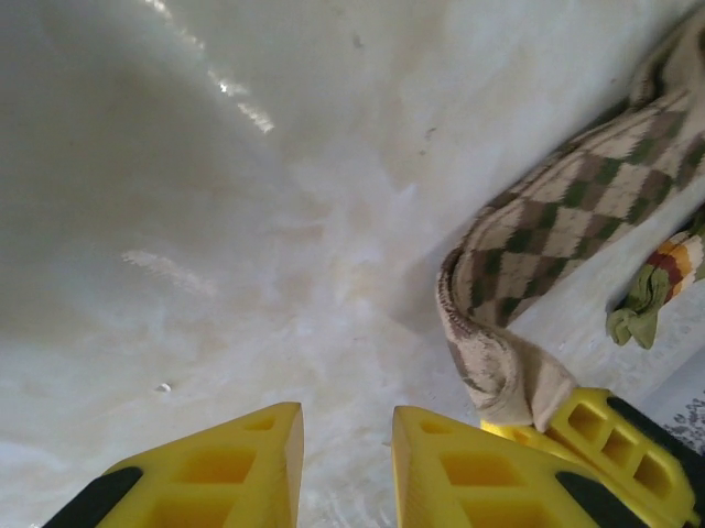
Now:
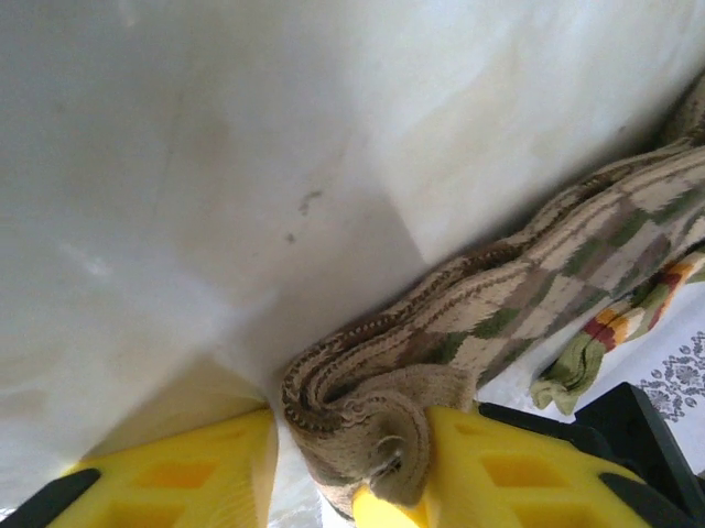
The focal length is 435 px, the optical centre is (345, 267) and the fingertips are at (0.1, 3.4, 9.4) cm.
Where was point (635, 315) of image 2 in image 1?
[692, 243]
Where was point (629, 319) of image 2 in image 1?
[687, 247]
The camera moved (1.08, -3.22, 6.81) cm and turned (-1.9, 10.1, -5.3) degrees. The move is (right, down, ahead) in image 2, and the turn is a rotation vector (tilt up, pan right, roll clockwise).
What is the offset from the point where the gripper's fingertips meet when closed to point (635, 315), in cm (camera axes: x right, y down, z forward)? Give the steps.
In image 1: (692, 243)
Lens distortion: small
With the camera's turn undone = (692, 243) rotated by (1.9, -10.1, 5.3) degrees = (583, 257)
Disparity in y = 257 - 315 = -58 px
Pixels from centre = 257 - 267 = -10 px
Depth = (focal length * move down - pixels from centre * move ahead) / disparity = (435 * (-3.22) - (-10) * 6.81) / (-58) = (-1400.7 - (-68.1)) / (-58) = -1332.6 / (-58) = 23.0 cm
Right of the camera: about 15.6 cm
Down from the camera: about 2.5 cm
Offset = (right, down, depth) - fingertips = (15.6, 2.5, 23.0) - (0.1, 3.4, 9.4) = (15.5, -0.9, 13.6) cm
Between the fingers? no
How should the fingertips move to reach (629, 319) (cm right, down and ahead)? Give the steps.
In image 1: (687, 247)
Lens distortion: small
With the camera's turn undone = (687, 247) rotated by (1.9, -10.1, 5.3) degrees = (578, 260)
Disparity in y = 260 - 319 = -59 px
Pixels from centre = 260 - 267 = -7 px
Depth = (focal length * move down - pixels from centre * move ahead) / disparity = (435 * (-3.22) - (-7) * 6.81) / (-59) = (-1400.7 - (-47.67)) / (-59) = -1353.03 / (-59) = 22.9 cm
Right of the camera: about 15.2 cm
Down from the camera: about 2.8 cm
Offset = (right, down, depth) - fingertips = (15.2, 2.8, 22.9) - (0.1, 3.4, 9.4) = (15.1, -0.6, 13.5) cm
Between the fingers? no
